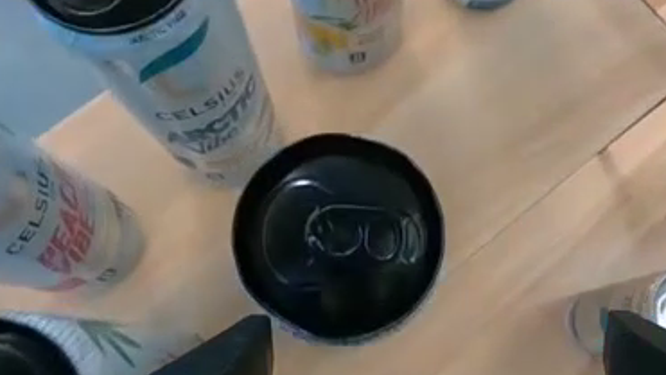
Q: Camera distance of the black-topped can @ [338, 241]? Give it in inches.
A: 5.7 in
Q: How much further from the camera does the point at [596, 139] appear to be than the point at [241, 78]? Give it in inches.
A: 3.3 in
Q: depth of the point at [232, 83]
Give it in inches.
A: 8.8 in
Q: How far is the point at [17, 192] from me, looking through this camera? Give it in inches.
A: 7.9 in
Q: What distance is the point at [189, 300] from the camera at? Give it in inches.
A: 11.8 in
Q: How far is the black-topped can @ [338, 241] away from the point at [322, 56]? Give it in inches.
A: 7.4 in
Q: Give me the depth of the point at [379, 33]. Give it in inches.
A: 11.6 in
